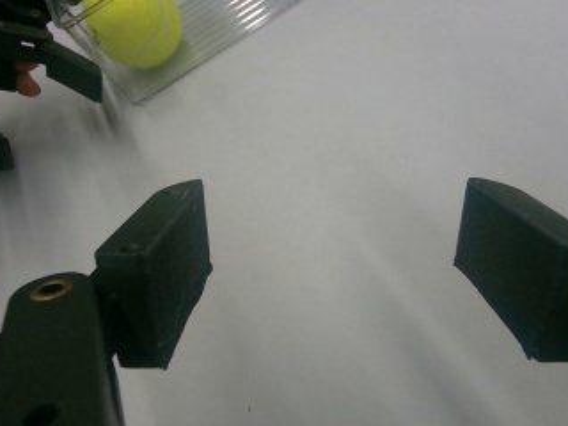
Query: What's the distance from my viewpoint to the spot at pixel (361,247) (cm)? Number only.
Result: 19
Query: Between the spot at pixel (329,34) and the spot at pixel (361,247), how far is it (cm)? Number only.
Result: 17
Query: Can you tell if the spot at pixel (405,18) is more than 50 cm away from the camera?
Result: no
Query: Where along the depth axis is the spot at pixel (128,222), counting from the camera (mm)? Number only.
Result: 82
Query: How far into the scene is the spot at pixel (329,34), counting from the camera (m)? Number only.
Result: 0.28
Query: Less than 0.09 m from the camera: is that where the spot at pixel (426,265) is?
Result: no
